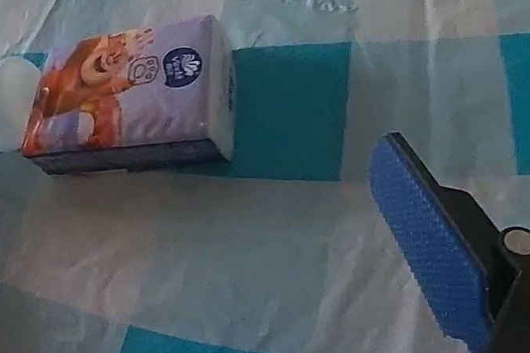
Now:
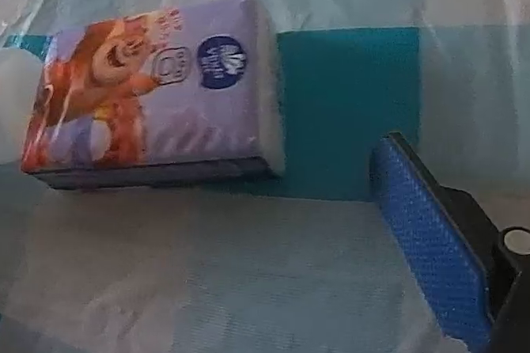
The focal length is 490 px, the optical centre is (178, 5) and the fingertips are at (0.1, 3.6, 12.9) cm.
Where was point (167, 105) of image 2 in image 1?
[138, 100]
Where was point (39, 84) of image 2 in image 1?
[37, 86]
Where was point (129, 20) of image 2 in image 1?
[111, 37]
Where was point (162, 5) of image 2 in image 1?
[140, 26]
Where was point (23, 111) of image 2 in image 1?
[25, 107]
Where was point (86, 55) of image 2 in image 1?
[76, 64]
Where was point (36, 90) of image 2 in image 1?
[35, 91]
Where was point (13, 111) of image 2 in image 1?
[17, 106]
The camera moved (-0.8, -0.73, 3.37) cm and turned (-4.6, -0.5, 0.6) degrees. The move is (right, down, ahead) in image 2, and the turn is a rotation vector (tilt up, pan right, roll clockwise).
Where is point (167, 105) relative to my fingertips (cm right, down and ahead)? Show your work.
In image 1: (138, 100)
Lens distortion: small
Corrected for the turn = (138, 100) rotated by (4.6, 0.5, -0.6) degrees = (144, 60)
Shift in y = 60 - 105 = -45 px
Pixels from centre = 60 - 5 = 55 px
Depth = (focal length × move down - pixels from centre × move ahead) / shift = (490 × (-0.73) - 55 × 3.37) / (-45) = (-357.7 - 185.35) / (-45) = -543.05 / (-45) = 12.1 cm
Right of the camera = (x - centre x) × depth / focal length = (167 - 178) × 12.1 / 490 = -0.3 cm
Down from the camera = (y - centre y) × depth / focal length = (105 - 5) × 12.1 / 490 = 2.5 cm
Offset = (right, down, depth) - fingertips = (-0.3, 2.5, 12.1) - (0.1, 3.6, 12.9) = (-0.4, -1.1, -0.8) cm
Between the fingers? maybe
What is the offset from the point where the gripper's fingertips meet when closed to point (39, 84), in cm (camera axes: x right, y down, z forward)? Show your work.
In image 1: (37, 86)
Lens distortion: small
Corrected for the turn = (37, 86) rotated by (4.6, 0.5, -0.6) degrees = (44, 47)
Shift in y = 47 - 84 = -37 px
Pixels from centre = 47 - 5 = 42 px
Depth = (focal length × move down - pixels from centre × move ahead) / shift = (490 × (-0.73) - 42 × 3.37) / (-37) = (-357.7 - 141.54) / (-37) = -499.24 / (-37) = 13.5 cm
Right of the camera ≈ -4.0 cm
Down from the camera ≈ 2.3 cm
Offset = (right, down, depth) - fingertips = (-4.0, 2.3, 13.5) - (0.1, 3.6, 12.9) = (-4.1, -1.3, 0.6) cm
Between the fingers? maybe
